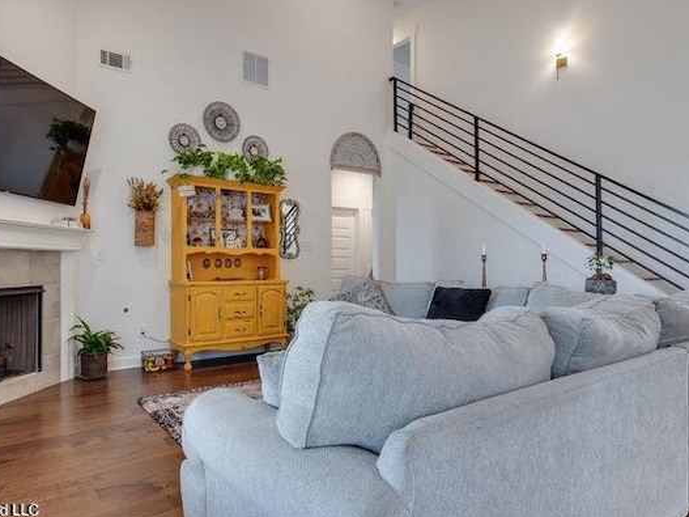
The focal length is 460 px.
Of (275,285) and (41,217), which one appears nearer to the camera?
(41,217)

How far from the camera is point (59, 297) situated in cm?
388

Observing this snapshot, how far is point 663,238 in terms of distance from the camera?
14.7ft

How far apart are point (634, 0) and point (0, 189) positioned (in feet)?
19.6

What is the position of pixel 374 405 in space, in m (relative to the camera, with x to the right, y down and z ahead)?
(0.06, 0.30, 0.94)

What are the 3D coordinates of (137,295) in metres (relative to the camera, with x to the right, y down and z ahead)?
(-2.01, 0.36, 4.43)

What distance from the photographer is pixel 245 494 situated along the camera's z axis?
1072mm

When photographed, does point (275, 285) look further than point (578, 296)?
Yes

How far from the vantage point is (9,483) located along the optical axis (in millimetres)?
2081

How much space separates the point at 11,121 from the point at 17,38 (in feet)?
2.70

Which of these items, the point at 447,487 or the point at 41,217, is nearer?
the point at 447,487

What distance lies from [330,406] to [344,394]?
4 centimetres

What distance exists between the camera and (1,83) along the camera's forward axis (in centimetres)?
308

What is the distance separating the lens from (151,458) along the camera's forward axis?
2.35m

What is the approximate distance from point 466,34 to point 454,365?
22.0 ft

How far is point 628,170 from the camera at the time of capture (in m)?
4.74

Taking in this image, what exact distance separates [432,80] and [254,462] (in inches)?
278

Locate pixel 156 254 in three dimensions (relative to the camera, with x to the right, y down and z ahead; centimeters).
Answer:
(-188, -4, 455)

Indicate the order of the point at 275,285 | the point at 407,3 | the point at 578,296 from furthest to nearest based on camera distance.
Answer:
the point at 407,3 → the point at 275,285 → the point at 578,296

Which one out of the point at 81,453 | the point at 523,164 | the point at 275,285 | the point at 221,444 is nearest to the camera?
the point at 221,444

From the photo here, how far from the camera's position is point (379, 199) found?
6.41m

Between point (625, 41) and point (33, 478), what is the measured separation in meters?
6.06

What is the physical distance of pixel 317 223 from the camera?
18.7 feet
